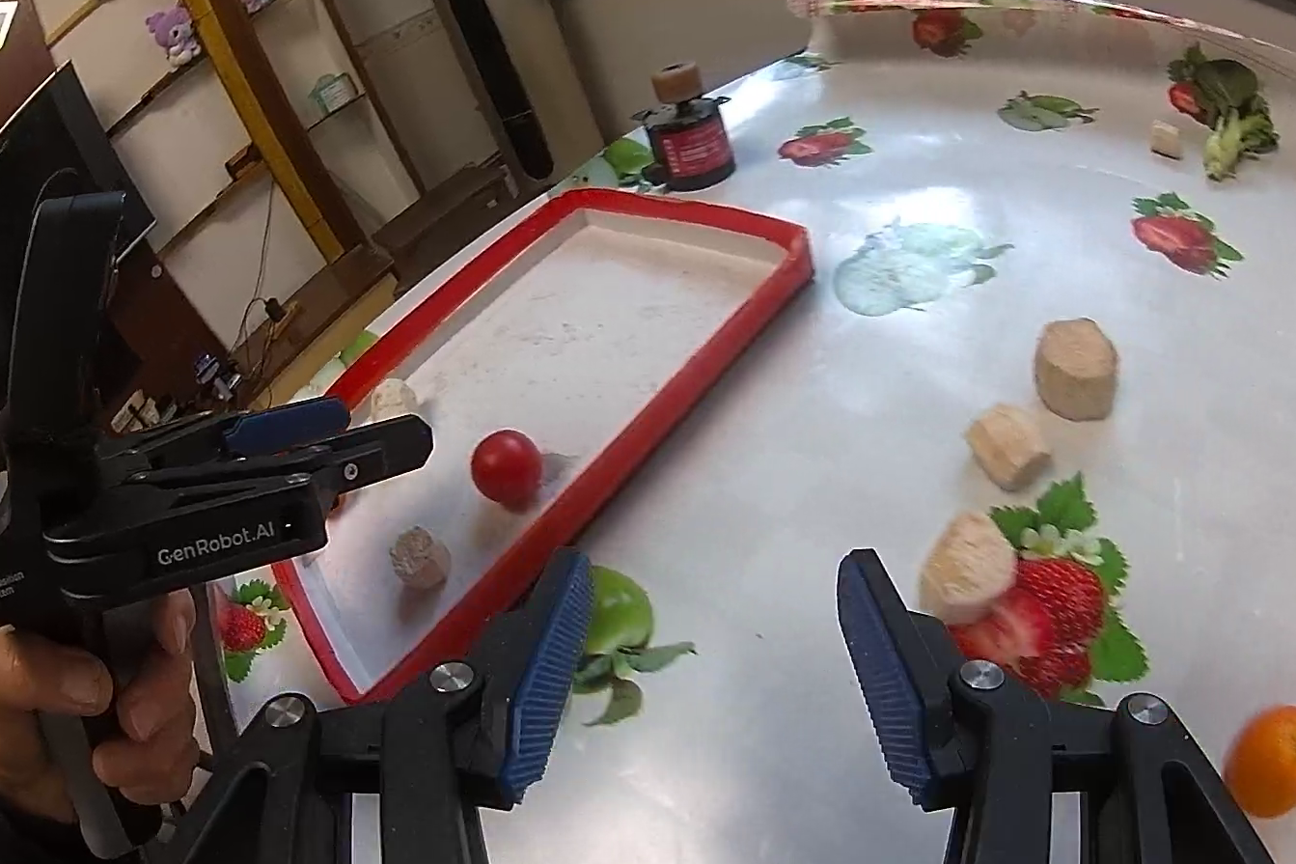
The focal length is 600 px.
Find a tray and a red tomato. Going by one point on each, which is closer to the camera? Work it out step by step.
Tray: pixel (591, 325), depth ≈ 32.6 cm
Red tomato: pixel (505, 465), depth ≈ 23.8 cm
Compare the depths: 23.8 < 32.6
Closer: red tomato
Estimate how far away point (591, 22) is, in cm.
175.0
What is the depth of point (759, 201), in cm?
38.3
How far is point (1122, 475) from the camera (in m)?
0.187
